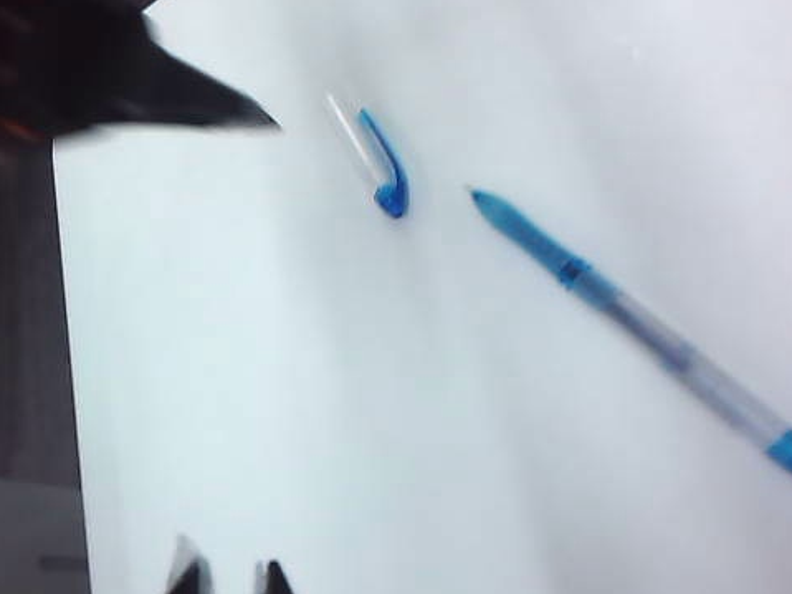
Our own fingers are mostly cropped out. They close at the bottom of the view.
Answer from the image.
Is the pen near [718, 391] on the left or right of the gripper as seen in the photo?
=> Right
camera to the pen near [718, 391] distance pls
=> 217 mm
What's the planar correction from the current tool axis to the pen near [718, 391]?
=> 129 mm right / 59 mm down
